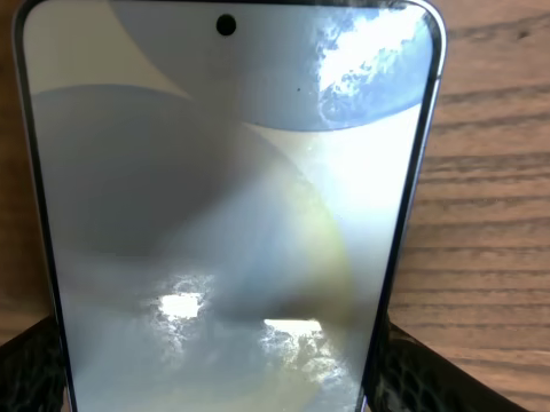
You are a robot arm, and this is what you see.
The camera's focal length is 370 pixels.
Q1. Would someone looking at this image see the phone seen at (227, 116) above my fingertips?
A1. yes

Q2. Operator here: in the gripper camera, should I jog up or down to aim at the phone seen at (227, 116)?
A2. up

